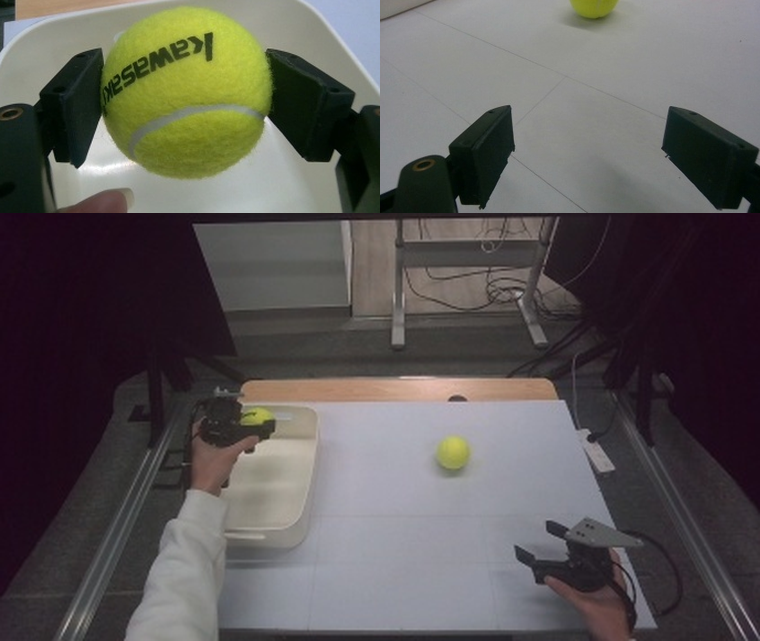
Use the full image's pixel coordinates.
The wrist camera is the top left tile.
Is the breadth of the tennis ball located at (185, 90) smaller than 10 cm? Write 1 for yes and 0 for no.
1
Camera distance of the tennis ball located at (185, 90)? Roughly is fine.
8 cm, roughly.
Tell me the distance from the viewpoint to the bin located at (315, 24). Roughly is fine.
About 16 cm.
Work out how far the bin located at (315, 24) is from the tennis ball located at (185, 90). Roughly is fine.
Somewhere around 13 cm.
